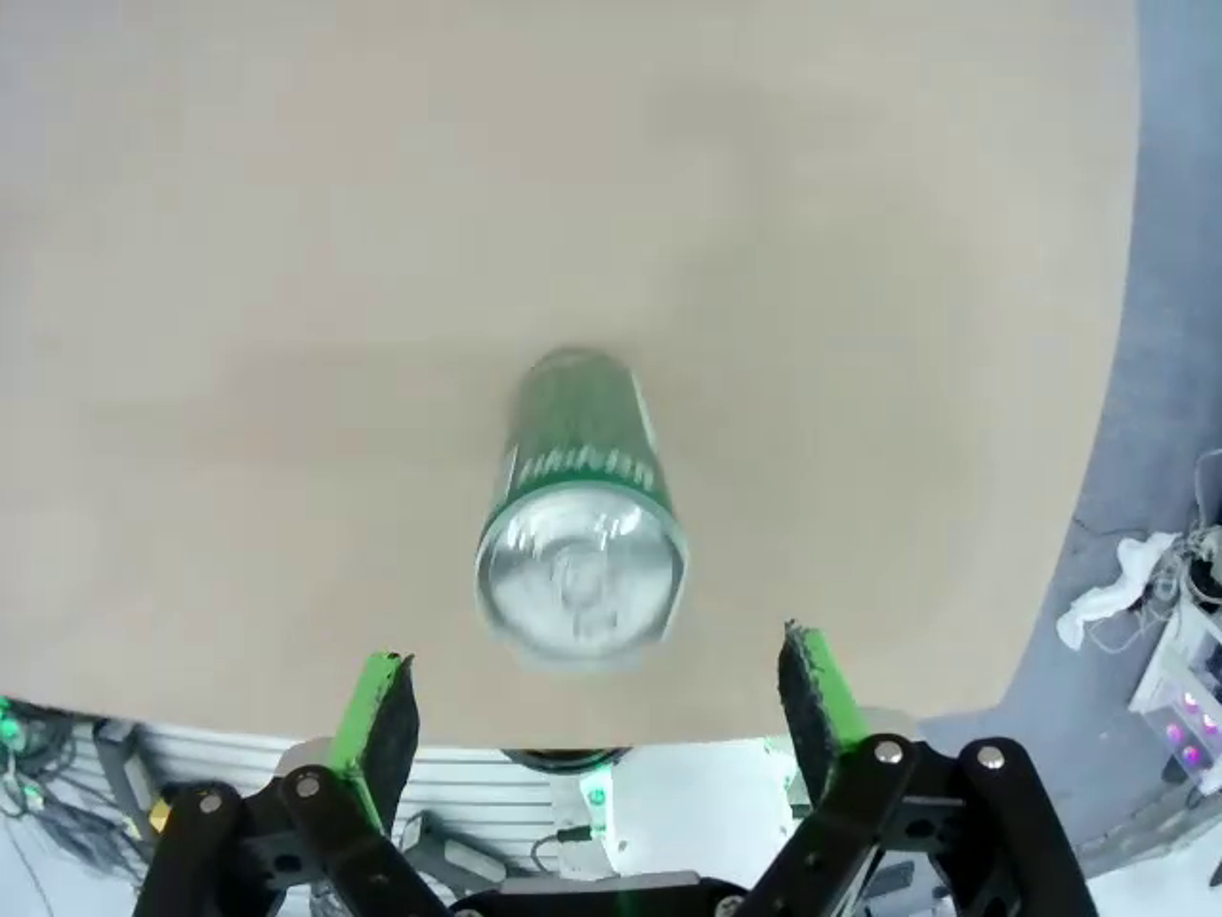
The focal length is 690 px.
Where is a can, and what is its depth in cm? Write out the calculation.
Location: (573, 514)
Edge pixels: (502, 487), (679, 532)
Size in the image = √((679 − 502)² + (532 − 487)²) = 183 px
Real size ≈ 4.4 cm
Depth = focal length × real size ÷ size in the image = 690 × 4.4 ÷ 183 = 16.6 cm
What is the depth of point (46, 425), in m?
0.27
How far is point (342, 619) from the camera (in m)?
0.32
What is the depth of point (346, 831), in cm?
9.1
